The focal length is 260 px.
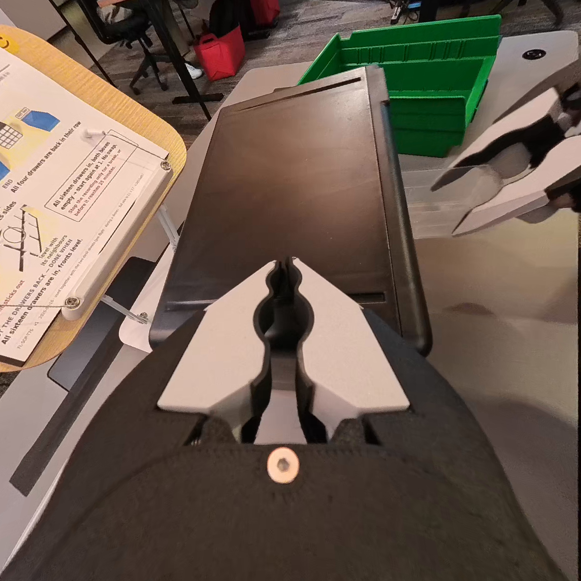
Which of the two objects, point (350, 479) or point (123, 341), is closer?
point (350, 479)

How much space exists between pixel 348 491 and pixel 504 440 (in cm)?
31.5

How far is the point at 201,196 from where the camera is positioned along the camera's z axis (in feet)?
0.680

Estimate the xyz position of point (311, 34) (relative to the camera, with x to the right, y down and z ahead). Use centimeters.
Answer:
(19.0, -234.5, 232.4)

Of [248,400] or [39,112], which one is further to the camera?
[39,112]

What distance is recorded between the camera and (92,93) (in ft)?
0.999

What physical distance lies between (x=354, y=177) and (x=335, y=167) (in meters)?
0.018

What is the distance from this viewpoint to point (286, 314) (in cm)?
13.9

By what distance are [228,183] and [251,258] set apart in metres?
0.083

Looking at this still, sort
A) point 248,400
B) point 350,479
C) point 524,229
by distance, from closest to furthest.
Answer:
point 350,479, point 248,400, point 524,229

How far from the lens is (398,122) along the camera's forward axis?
0.414 metres

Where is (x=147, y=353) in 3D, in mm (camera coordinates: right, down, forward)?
(-231, 101, 408)

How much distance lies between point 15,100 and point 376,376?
432mm

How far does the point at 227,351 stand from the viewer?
0.078 m

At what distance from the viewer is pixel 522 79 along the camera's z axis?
473mm

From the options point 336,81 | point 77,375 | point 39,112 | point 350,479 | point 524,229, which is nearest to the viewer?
point 350,479

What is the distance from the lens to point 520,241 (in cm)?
34.5

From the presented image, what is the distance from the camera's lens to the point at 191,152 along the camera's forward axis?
64.5 centimetres

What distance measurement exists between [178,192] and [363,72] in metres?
0.478

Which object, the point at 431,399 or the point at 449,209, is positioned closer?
the point at 431,399

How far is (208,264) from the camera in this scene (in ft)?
0.561

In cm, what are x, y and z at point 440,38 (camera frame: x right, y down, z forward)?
(26.4, -44.6, 45.4)

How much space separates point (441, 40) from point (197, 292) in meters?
0.626
